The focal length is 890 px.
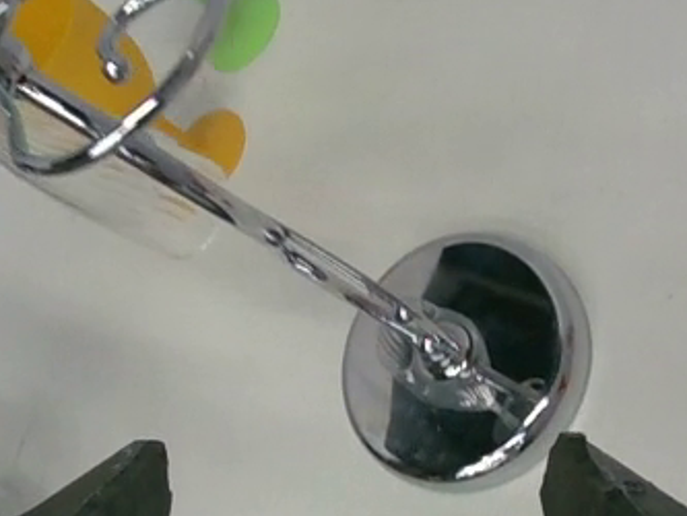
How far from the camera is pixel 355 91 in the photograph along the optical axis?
63.3 centimetres

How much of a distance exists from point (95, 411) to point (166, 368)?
2.96 inches

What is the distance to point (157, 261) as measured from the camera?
691 millimetres

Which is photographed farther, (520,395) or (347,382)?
(347,382)

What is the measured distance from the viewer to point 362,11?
0.661 metres

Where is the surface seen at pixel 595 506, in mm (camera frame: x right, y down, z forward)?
(33, 32, 112)

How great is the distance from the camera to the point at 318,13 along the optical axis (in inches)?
27.11

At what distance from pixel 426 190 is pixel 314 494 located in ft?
0.654

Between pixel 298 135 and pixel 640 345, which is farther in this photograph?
pixel 298 135

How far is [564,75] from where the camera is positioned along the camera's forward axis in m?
0.536

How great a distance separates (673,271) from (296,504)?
0.256 meters

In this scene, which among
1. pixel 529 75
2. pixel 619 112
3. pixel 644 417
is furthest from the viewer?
pixel 529 75

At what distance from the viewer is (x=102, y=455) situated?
648 millimetres

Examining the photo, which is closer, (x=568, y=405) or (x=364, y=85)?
(x=568, y=405)

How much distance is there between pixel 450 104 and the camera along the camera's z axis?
0.579 meters

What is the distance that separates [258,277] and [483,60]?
207mm

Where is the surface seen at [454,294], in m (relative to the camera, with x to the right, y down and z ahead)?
(0.063, 0.021, 0.503)

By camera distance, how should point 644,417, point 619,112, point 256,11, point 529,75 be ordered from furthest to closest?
point 256,11, point 529,75, point 619,112, point 644,417

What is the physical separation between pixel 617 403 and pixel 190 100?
1.467ft

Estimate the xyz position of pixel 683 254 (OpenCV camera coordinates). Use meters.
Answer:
(0.173, -0.001, 0.451)

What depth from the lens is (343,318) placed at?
1.847 feet

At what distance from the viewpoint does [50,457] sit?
2.230 feet

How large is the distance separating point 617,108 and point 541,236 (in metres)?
0.084
